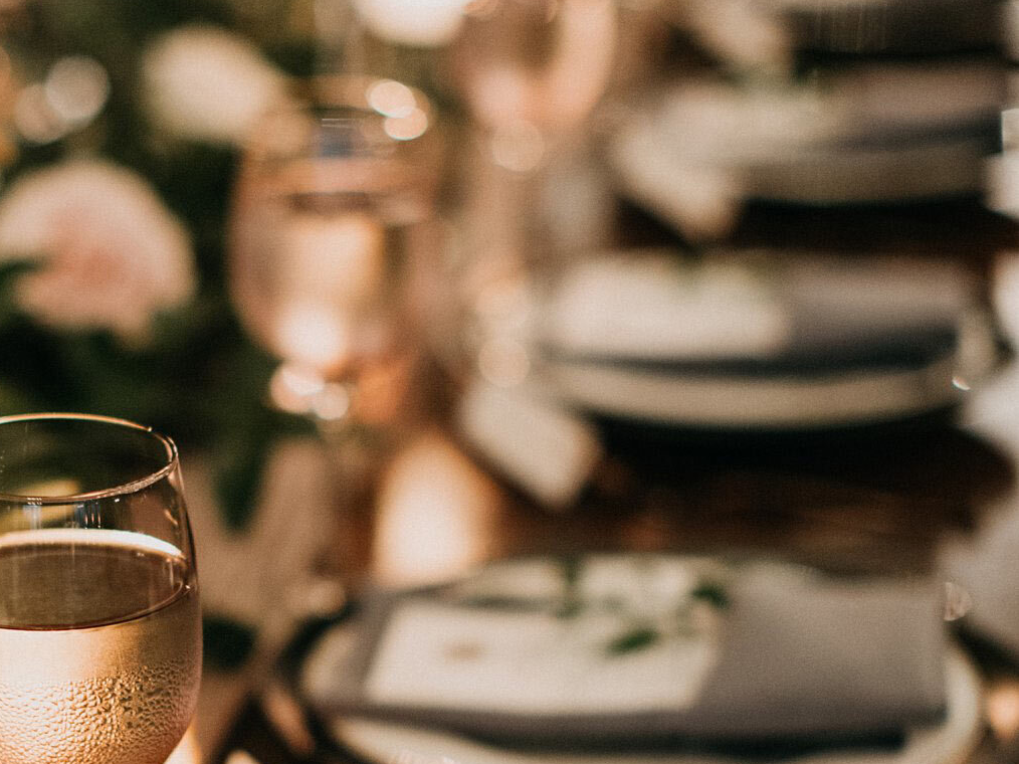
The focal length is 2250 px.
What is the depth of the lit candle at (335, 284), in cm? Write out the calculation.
Edges: (329, 214), (328, 377)
Actual size ~ 9.1 cm
Size in the image = sqrt((329 - 328)**2 + (377 - 214)**2) = 163 px
Depth = focal length * actual size / size in the image = 2250 * 9.1 / 163 = 125.6 cm
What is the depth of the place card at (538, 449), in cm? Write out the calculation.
Edges: (464, 394), (589, 479)
Actual size ~ 10.1 cm
Size in the image = sqrt((589 - 464)**2 + (479 - 394)**2) = 151 px
Depth = focal length * actual size / size in the image = 2250 * 10.1 / 151 = 150.5 cm
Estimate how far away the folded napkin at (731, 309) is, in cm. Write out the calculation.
Edges: (545, 301), (979, 312)
Actual size ~ 29.7 cm
Size in the image = sqrt((979 - 545)**2 + (312 - 301)**2) = 434 px
Depth = focal length * actual size / size in the image = 2250 * 29.7 / 434 = 154.0 cm
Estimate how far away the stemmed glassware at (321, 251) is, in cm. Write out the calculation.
Edges: (338, 77), (325, 423)
Actual size ~ 19.4 cm
Size in the image = sqrt((338 - 325)**2 + (423 - 77)**2) = 346 px
Depth = focal length * actual size / size in the image = 2250 * 19.4 / 346 = 126.2 cm
